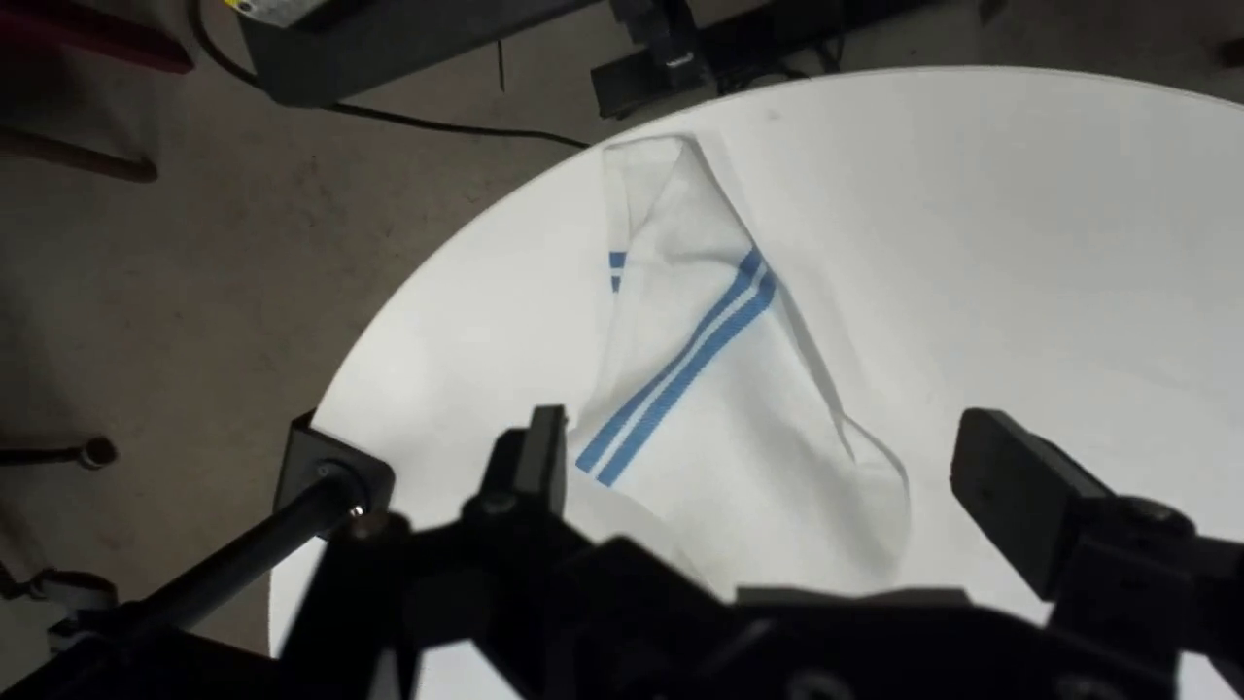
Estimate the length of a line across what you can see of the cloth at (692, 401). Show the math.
Physical size ≈ 17.5 cm
Endpoints: (579, 473), (805, 330)
Size in the image = sqrt((805 - 579)^2 + (473 - 330)^2) = 267 px
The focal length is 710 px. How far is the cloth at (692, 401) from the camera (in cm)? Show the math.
Distance = focal length * physical size / size in the image = 710 * 17.5 / 267 = 46.5 cm
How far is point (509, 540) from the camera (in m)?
0.108
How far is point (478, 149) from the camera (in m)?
1.260
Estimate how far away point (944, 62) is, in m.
1.016
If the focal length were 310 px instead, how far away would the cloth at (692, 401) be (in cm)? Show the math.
Distance = focal length * physical size / size in the image = 310 * 17.5 / 267 = 20.3 cm
